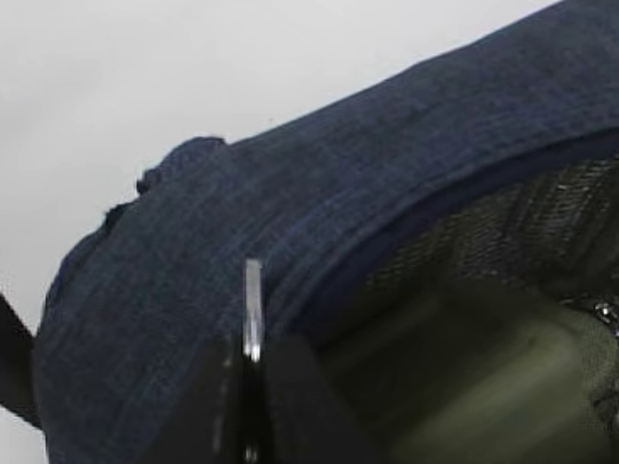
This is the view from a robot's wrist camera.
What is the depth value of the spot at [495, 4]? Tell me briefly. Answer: Depth: 48.1 cm.
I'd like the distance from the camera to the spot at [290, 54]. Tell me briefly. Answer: Roughly 46.9 cm.
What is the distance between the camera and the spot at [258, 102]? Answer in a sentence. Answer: It's 45.2 cm away.
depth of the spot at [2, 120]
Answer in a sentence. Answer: It's roughly 45.6 cm from the lens.
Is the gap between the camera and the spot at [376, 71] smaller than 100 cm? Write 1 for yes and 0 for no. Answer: 1
